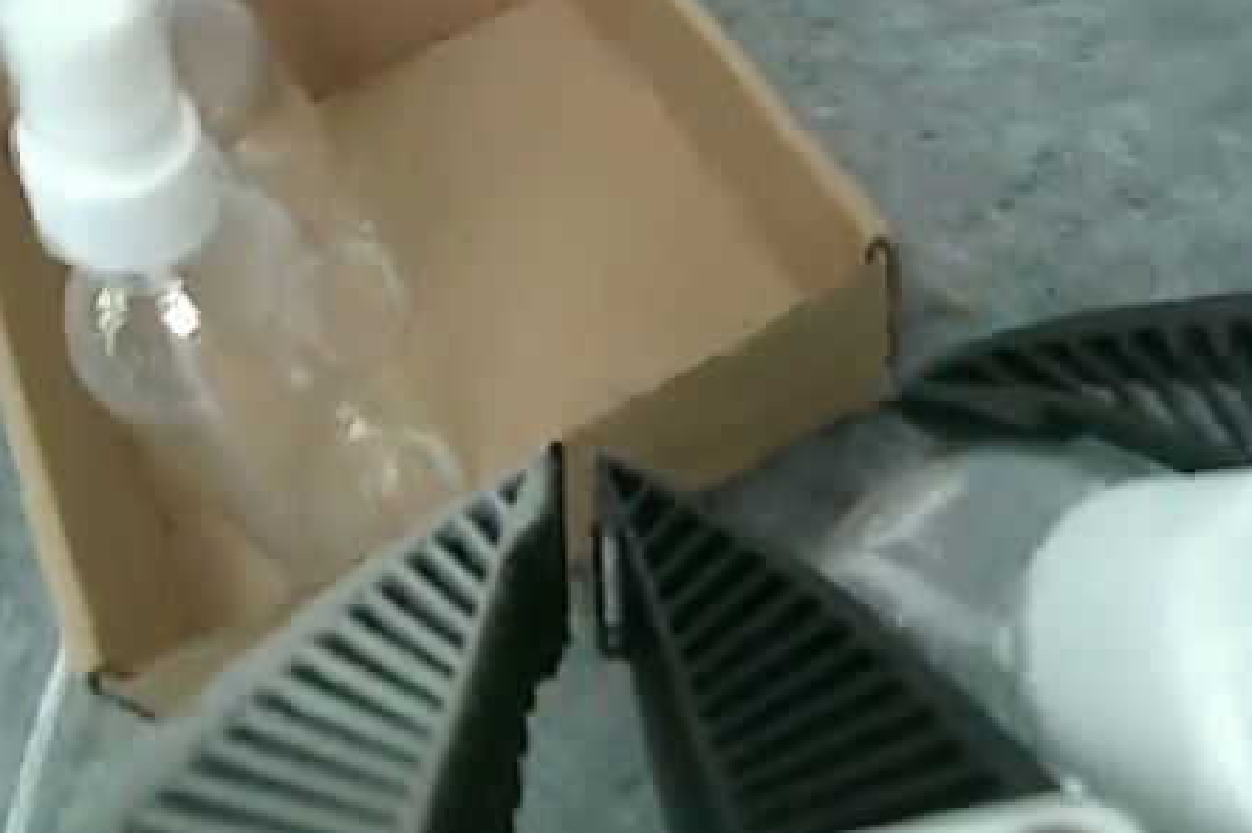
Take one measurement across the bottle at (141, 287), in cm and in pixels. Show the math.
Physical size ≈ 3.6 cm
Endpoints: (67, 339), (271, 198)
Size in the image = √((271 − 67)² + (339 − 198)²) = 248 px
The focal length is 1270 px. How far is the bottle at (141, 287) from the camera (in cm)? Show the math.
Distance = focal length × physical size ÷ size in the image = 1270 × 3.6 ÷ 248 = 18.4 cm
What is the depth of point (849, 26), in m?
0.29
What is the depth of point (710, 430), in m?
0.23
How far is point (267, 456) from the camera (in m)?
0.22
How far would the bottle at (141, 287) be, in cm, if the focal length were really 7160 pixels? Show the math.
Distance = focal length × physical size ÷ size in the image = 7160 × 3.6 ÷ 248 = 103.9 cm
